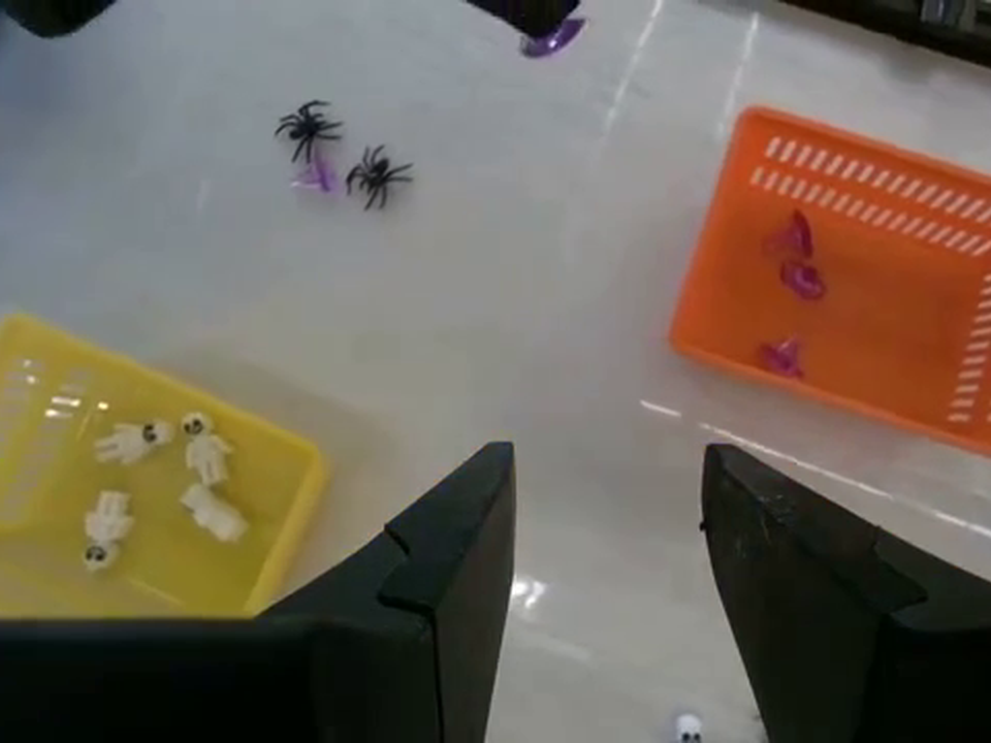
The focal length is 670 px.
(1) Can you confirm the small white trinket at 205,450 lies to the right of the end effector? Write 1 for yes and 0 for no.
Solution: 0
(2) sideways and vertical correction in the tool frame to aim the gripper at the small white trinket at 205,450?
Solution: 6.9 inches left, then 3.5 inches down
